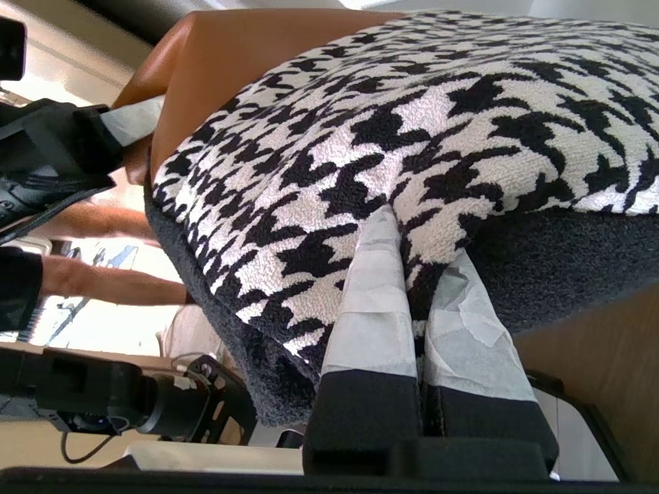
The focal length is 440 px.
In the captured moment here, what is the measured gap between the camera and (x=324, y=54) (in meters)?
0.250

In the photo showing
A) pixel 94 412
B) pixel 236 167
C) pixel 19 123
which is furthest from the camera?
pixel 94 412

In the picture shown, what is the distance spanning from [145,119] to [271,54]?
11.6 cm

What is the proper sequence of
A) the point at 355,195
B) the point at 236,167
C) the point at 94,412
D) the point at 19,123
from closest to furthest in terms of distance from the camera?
the point at 355,195
the point at 236,167
the point at 19,123
the point at 94,412

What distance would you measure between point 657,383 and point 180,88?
30.47 inches

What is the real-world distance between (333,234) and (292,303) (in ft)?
0.091

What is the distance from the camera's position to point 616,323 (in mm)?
713

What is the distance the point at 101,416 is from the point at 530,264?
657 millimetres

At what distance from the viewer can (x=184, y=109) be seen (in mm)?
275

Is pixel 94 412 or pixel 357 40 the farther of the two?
pixel 94 412

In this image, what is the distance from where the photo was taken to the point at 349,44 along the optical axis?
257 mm

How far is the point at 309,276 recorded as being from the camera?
0.155m

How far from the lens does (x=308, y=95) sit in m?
0.217

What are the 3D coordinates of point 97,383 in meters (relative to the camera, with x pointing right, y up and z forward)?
(-0.313, -0.186, 0.623)

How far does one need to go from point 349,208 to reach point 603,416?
0.750 meters

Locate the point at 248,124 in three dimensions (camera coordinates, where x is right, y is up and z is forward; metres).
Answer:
(-0.040, 0.062, 0.227)

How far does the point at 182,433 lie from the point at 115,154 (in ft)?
1.491

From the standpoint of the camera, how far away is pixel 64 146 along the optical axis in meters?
0.341

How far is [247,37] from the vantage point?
0.283 meters

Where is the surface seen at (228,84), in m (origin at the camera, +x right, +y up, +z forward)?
(-0.060, 0.098, 0.273)

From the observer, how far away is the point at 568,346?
0.758m

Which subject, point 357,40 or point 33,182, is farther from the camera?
point 33,182

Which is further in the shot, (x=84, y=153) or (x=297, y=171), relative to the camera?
(x=84, y=153)
